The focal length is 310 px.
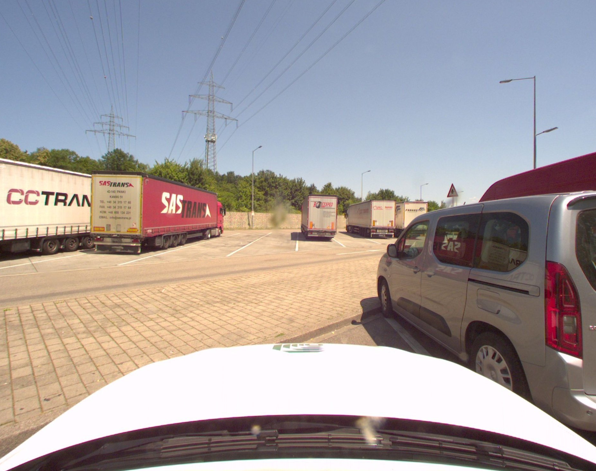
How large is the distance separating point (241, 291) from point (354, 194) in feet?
231

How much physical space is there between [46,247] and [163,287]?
11.4m

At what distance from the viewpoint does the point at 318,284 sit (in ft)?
24.3

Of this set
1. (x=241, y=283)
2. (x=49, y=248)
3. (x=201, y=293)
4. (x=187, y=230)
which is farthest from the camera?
(x=187, y=230)

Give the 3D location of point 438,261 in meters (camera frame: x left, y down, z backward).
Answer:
(-1.55, 0.28, -3.46)

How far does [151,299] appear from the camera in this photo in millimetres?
5847

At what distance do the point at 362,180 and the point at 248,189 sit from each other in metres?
28.7

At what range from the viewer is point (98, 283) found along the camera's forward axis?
799 centimetres

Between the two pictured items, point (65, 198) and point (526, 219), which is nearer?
point (526, 219)

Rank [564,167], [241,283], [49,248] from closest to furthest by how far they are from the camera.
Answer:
[564,167] → [241,283] → [49,248]

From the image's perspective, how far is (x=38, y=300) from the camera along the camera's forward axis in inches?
245

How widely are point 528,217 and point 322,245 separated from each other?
21188 mm

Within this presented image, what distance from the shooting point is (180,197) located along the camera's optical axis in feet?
64.2

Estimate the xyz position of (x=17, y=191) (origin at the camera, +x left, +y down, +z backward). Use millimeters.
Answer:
(11553, -1799, -12508)

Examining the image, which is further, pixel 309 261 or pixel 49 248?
pixel 49 248

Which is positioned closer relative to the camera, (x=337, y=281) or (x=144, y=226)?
(x=337, y=281)

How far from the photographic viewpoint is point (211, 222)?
26.5 metres

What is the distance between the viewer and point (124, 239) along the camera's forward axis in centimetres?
1519

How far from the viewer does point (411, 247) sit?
4616 mm

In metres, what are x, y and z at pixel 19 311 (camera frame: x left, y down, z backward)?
(4.48, 1.19, -4.95)

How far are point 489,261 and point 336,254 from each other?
13.5m

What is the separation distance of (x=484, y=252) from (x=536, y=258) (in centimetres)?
63

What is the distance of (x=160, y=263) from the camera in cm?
1306
